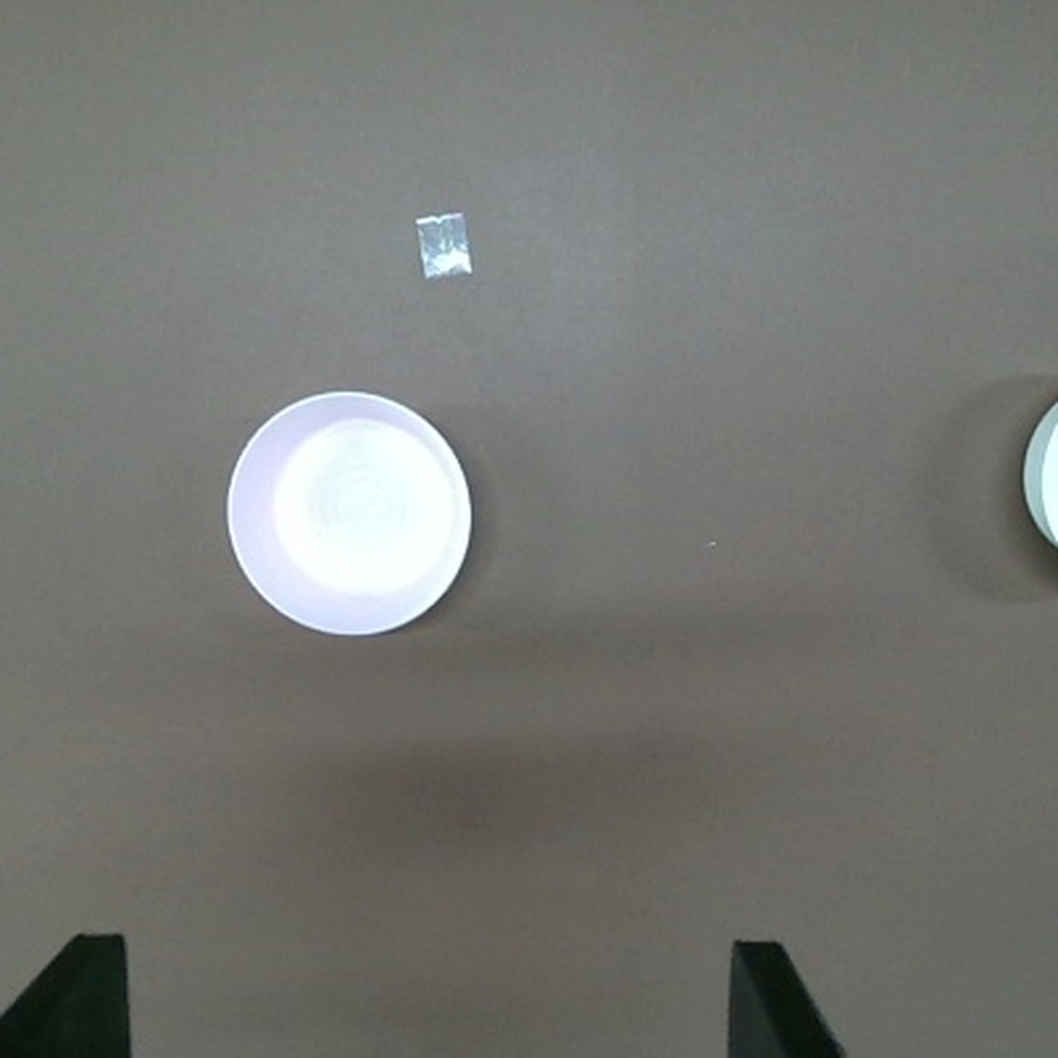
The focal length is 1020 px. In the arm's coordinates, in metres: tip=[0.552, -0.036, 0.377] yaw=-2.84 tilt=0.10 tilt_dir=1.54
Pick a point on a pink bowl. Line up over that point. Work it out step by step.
Pink bowl: pixel (351, 514)
Where the gripper would land: (502, 559)
Gap right in the image ≈ -0.080 m
Gap up in the image ≈ 0.025 m
Image right, in the arm's axes = (cos(yaw), sin(yaw)) = (cos(-2.84), sin(-2.84)) = (-0.955, -0.297)
Image up, in the arm's axes = (-sin(yaw), cos(yaw)) = (0.297, -0.955)
Move = gap right × image right + gap up × image up = -0.080 × (-0.955, -0.297) + 0.025 × (0.297, -0.955) = (0.084, 0.000) m
Goal = tip + move = (0.552, -0.036) + (0.084, 0.000) = (0.636, -0.036) m
Distance to move = √(0.084² + 0.000²) = 0.084 m
Lined up before the move (within 0.02 m)? 0.084 ≥ 0.02, so no
